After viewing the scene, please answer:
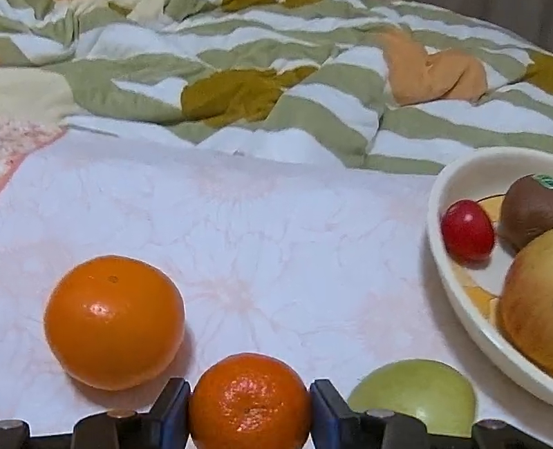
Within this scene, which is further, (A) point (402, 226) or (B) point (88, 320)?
(A) point (402, 226)

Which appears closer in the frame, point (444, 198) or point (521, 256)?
point (521, 256)

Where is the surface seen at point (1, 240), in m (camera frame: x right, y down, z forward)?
(-0.157, 0.006, 0.266)

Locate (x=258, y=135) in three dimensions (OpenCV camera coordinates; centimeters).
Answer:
(-2.0, -10.8, 61.5)

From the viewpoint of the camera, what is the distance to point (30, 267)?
10.00 inches

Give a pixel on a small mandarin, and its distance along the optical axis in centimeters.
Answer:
(250, 412), 12.0 centimeters

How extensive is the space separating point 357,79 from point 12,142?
521 mm

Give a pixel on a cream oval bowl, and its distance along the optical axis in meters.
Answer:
[455, 289], 0.228 meters

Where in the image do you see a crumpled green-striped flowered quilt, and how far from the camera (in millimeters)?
(240, 52), 835 millimeters

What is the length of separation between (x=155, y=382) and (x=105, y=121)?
0.539 m

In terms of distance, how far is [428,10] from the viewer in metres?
1.134

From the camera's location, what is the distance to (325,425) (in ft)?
0.368

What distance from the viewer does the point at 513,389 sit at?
227mm

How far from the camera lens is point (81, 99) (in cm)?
68.3

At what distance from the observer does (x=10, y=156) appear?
12.72 inches

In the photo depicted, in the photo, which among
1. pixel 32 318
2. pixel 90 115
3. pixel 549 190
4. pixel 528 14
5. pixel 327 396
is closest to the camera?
pixel 327 396

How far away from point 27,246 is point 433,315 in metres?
0.224

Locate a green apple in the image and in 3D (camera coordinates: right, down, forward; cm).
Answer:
(413,397), at (5.0, 6.1, 17.3)

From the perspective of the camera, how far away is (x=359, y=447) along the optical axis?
0.097 metres

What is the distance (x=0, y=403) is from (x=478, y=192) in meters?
0.296

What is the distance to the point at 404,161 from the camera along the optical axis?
688 millimetres
